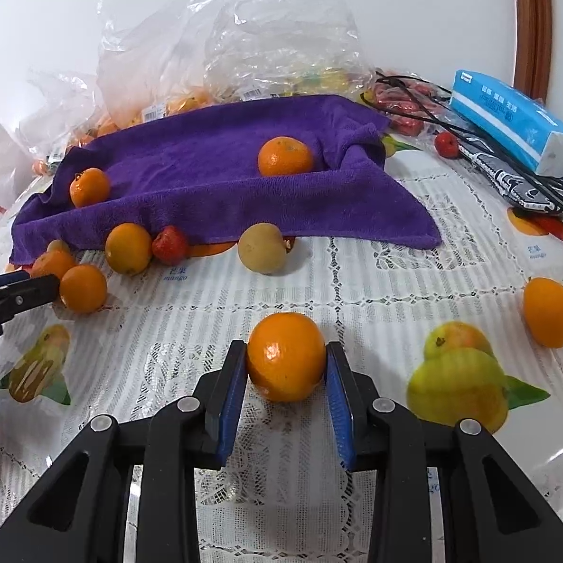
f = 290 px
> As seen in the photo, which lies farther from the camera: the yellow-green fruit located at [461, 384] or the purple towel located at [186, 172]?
the purple towel
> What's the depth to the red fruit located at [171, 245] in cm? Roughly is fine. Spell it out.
seventeen centimetres
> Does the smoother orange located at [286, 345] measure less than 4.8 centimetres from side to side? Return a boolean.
true
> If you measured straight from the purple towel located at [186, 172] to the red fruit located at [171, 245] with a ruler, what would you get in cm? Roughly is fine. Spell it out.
twelve centimetres
